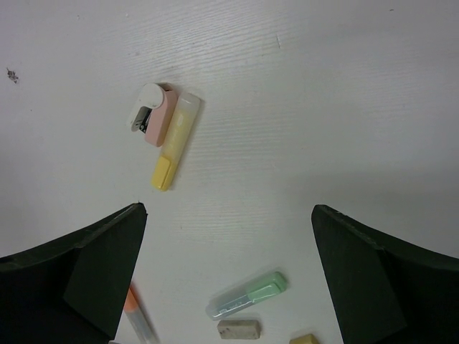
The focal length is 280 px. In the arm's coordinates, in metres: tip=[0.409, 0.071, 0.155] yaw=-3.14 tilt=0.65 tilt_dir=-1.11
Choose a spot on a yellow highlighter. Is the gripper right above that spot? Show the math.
Yellow highlighter: at (188, 103)
Where the gripper would land: (276, 151)
Gap right in the image ≈ -0.091 m
Gap up in the image ≈ 0.047 m
Image right, in the arm's axes = (cos(yaw), sin(yaw)) = (cos(-3.14), sin(-3.14)) = (-1.000, -0.002)
Image up, in the arm's axes = (-sin(yaw), cos(yaw)) = (0.002, -1.000)
Move = gap right · image right + gap up · image up = -0.091 · (-1.000, -0.002) + 0.047 · (0.002, -1.000) = (0.091, -0.047) m
Target = tip + move = (0.409, 0.071) + (0.091, -0.047) = (0.500, 0.024) m
Distance to move = √(0.091² + (-0.047)²) = 0.102 m
Lined up (within 0.02 m)? 0.102 ≥ 0.02, so no
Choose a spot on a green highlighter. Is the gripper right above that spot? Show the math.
Green highlighter: at (271, 284)
Where the gripper would land: (276, 151)
Gap right in the image ≈ 0.002 m
Gap up in the image ≈ -0.151 m
Image right, in the arm's axes = (cos(yaw), sin(yaw)) = (cos(-3.14), sin(-3.14)) = (-1.000, -0.002)
Image up, in the arm's axes = (-sin(yaw), cos(yaw)) = (0.002, -1.000)
Move = gap right · image right + gap up · image up = 0.002 · (-1.000, -0.002) + (-0.151) · (0.002, -1.000) = (-0.002, 0.151) m
Target = tip + move = (0.409, 0.071) + (-0.002, 0.151) = (0.407, 0.222) m
Distance to move = √((-0.002)² + 0.151²) = 0.151 m
Lined up (within 0.02 m)? 0.151 ≥ 0.02, so no
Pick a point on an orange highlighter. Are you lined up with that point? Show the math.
Orange highlighter: at (136, 317)
Where the gripper would land: (276, 151)
Gap right in the image ≈ -0.192 m
Gap up in the image ≈ -0.258 m
Image right, in the arm's axes = (cos(yaw), sin(yaw)) = (cos(-3.14), sin(-3.14)) = (-1.000, -0.002)
Image up, in the arm's axes = (-sin(yaw), cos(yaw)) = (0.002, -1.000)
Move = gap right · image right + gap up · image up = -0.192 · (-1.000, -0.002) + (-0.258) · (0.002, -1.000) = (0.191, 0.258) m
Target = tip + move = (0.409, 0.071) + (0.191, 0.258) = (0.600, 0.329) m
Distance to move = √(0.191² + 0.258²) = 0.321 m
Lined up (within 0.02 m)? 0.321 ≥ 0.02, so no
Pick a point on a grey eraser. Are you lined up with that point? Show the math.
Grey eraser: at (230, 329)
Where the gripper would land: (276, 151)
Gap right in the image ≈ -0.048 m
Gap up in the image ≈ -0.234 m
Image right, in the arm's axes = (cos(yaw), sin(yaw)) = (cos(-3.14), sin(-3.14)) = (-1.000, -0.002)
Image up, in the arm's axes = (-sin(yaw), cos(yaw)) = (0.002, -1.000)
Move = gap right · image right + gap up · image up = -0.048 · (-1.000, -0.002) + (-0.234) · (0.002, -1.000) = (0.048, 0.234) m
Target = tip + move = (0.409, 0.071) + (0.048, 0.234) = (0.457, 0.305) m
Distance to move = √(0.048² + 0.234²) = 0.239 m
Lined up (within 0.02 m)? 0.239 ≥ 0.02, so no
